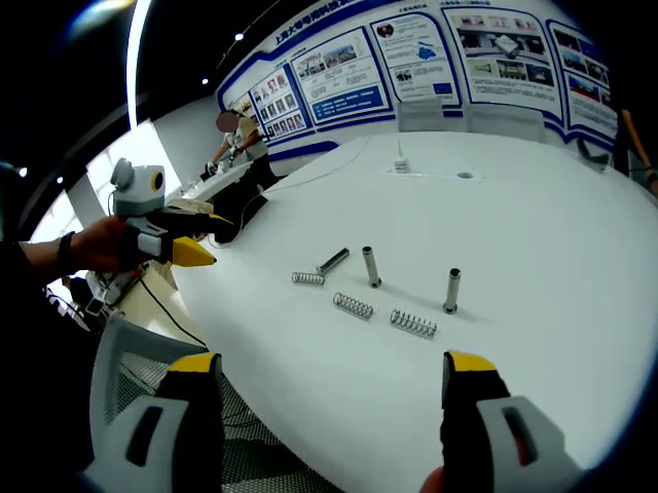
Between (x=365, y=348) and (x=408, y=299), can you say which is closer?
(x=365, y=348)

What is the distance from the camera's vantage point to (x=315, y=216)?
1.583 feet

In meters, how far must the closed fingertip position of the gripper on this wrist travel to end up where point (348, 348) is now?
0.101

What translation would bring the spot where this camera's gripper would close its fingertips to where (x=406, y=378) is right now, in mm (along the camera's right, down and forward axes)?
(65, 56, 46)

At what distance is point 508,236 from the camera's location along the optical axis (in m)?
0.253

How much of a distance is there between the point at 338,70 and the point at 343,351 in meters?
2.728

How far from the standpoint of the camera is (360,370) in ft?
0.637

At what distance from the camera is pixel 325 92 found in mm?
2146

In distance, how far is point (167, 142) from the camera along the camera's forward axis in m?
2.931

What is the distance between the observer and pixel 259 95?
2.707 m

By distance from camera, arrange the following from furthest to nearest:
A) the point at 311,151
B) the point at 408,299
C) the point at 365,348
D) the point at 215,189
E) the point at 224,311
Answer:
the point at 311,151, the point at 215,189, the point at 224,311, the point at 408,299, the point at 365,348

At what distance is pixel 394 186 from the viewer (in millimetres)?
484

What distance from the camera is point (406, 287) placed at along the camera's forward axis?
0.257m

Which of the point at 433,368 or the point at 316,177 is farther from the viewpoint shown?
the point at 316,177

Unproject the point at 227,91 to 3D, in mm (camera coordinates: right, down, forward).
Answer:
(-2108, -3246, 3028)

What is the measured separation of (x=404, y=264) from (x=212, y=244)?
540 mm

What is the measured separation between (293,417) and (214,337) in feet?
0.626

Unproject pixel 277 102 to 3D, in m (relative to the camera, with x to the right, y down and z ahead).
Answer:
(-0.864, -2.340, 2.650)

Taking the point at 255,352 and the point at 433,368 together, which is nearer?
the point at 433,368

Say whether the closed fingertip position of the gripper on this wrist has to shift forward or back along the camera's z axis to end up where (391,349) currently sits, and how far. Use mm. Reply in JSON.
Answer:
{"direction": "forward", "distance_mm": 76}

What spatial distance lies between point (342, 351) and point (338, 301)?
0.068 meters

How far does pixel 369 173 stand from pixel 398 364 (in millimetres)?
541

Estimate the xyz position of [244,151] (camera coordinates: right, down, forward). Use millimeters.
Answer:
(-1039, -1200, 2172)

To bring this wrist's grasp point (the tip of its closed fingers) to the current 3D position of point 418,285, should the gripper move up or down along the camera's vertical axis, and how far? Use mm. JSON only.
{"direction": "up", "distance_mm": 23}

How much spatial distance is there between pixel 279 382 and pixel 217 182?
2054mm

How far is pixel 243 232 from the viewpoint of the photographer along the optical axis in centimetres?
56.0

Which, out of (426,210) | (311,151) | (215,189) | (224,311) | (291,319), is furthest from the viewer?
(311,151)
